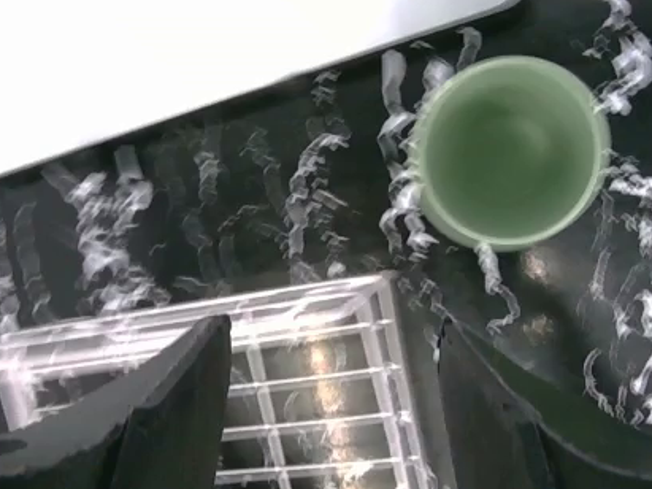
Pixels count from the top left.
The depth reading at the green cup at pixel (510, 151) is 35.4 cm.
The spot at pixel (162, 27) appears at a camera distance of 32.9 cm.
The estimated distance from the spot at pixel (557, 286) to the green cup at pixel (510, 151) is 8.3 cm.
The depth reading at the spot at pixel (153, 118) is 39.2 cm.
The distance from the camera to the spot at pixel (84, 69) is 35.1 cm.
